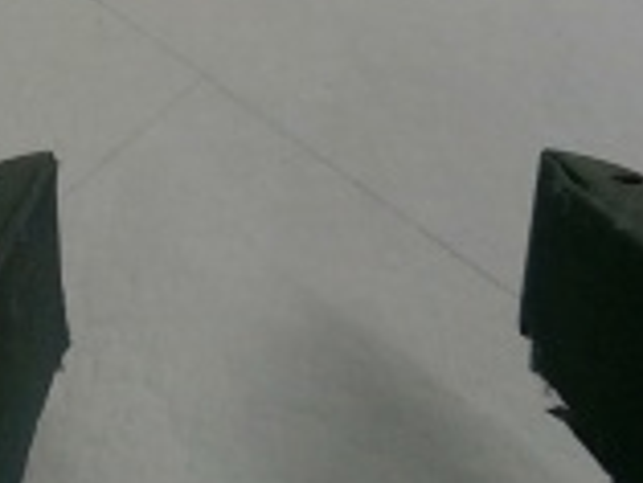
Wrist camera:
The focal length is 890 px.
Estimate the true distance between point (301, 378) and point (100, 480). (Unit: cm) Roughly is fine. Answer: 3cm
Estimate the true distance between point (333, 210) and point (169, 313). (Unit: cm) Roughly is fine. Answer: 3cm
Estimate the true distance between point (129, 165) and point (137, 423). (Unit: cm) Roughly is fine. Answer: 5cm
What is the depth value of point (301, 378)? (Unit: cm) Roughly is fine. Answer: 14cm
Does point (129, 165) appear deeper in the image than point (100, 480)? True or false? Answer: true
Tell me: point (317, 96) or point (137, 423), which is nearer the camera? Answer: point (137, 423)
